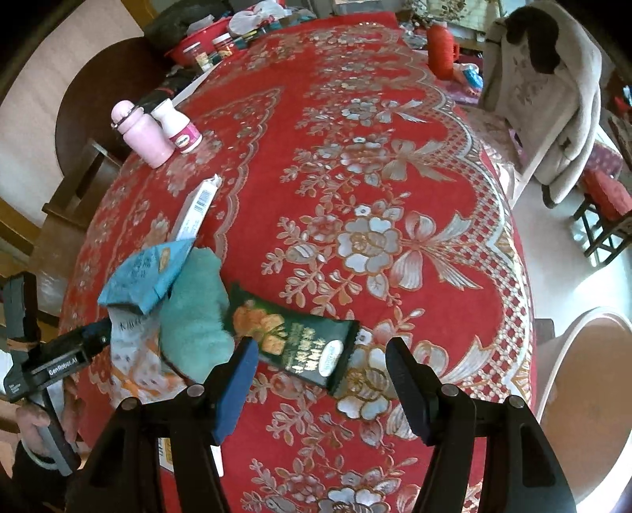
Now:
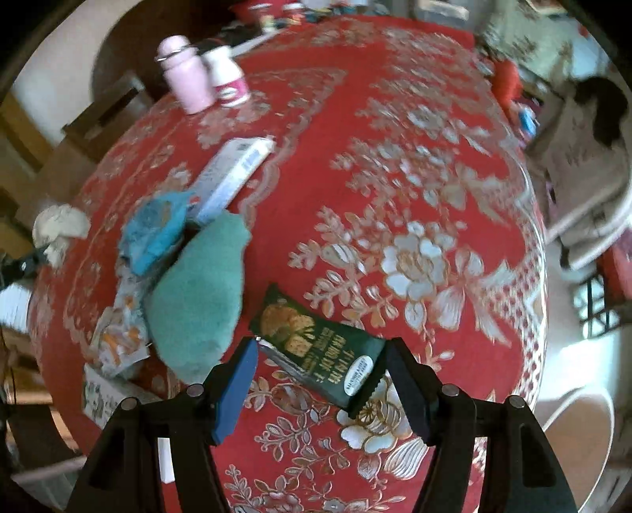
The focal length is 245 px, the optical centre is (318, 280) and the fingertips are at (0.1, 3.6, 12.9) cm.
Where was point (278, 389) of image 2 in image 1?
[275, 379]
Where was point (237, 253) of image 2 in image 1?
[216, 277]
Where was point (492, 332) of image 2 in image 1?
[459, 280]
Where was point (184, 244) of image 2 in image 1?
[175, 282]
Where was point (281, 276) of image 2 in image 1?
[258, 284]
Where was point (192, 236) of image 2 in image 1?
[180, 274]
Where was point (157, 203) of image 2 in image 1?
[147, 254]
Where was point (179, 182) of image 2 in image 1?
[161, 231]
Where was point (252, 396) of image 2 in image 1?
[256, 391]
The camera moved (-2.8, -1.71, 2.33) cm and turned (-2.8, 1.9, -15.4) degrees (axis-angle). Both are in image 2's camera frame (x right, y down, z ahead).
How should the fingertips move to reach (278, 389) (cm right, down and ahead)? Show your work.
In image 1: (275, 379)
Lens distortion: small
Without the rotation = (275, 379) rotated by (2.8, -1.9, 15.4) degrees = (244, 350)
Shift in y = 350 − 389 = -39 px
Pixels from centre = 350 − 280 = 70 px
Depth = (focal length × move down − pixels from centre × move ahead) ÷ shift = (245 × (-1.71) − 70 × 2.33) ÷ (-39) = (-418.95 − 163.1) ÷ (-39) = -582.05 ÷ (-39) = 14.9 cm
Right of the camera ≈ -2.6 cm
Down from the camera ≈ 7.2 cm
From the fingertips = (right, down, depth) − fingertips = (-2.6, 7.2, 14.9) − (0.1, 3.6, 12.9) = (-2.7, 3.6, 2.0) cm
Between the fingers? no
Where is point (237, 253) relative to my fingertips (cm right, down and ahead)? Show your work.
In image 1: (216, 277)
Lens distortion: too large to triangulate
Depth by eye ≈ 16.3 cm
Right of the camera ≈ -5.6 cm
Down from the camera ≈ -1.9 cm
From the fingertips = (right, down, depth) − fingertips = (-5.6, -1.9, 16.3) − (0.1, 3.6, 12.9) = (-5.7, -5.5, 3.4) cm
Between the fingers? no
